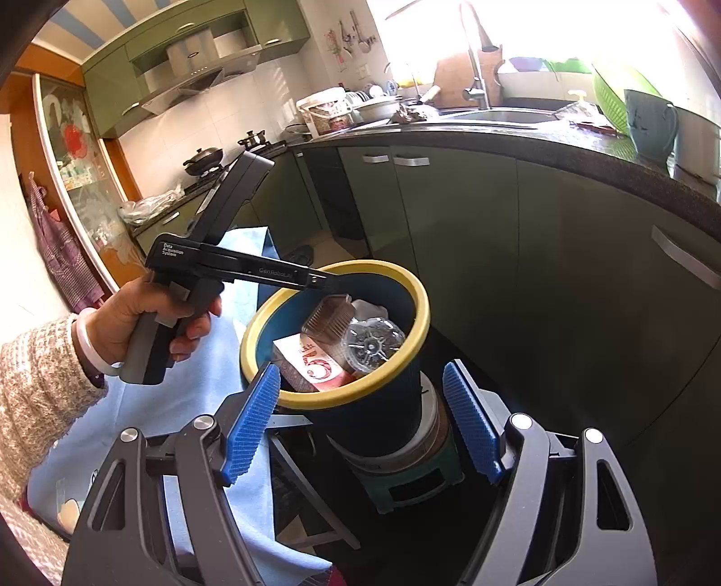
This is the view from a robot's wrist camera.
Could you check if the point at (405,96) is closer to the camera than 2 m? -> Yep
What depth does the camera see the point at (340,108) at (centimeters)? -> About 106.3 cm from the camera.
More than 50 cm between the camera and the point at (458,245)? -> Yep
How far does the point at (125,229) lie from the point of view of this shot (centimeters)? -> 138.0 cm, roughly.
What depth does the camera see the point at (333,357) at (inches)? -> The depth is 13.6 in.
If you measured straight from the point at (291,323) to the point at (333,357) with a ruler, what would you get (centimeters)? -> It comes to 9.9 cm.
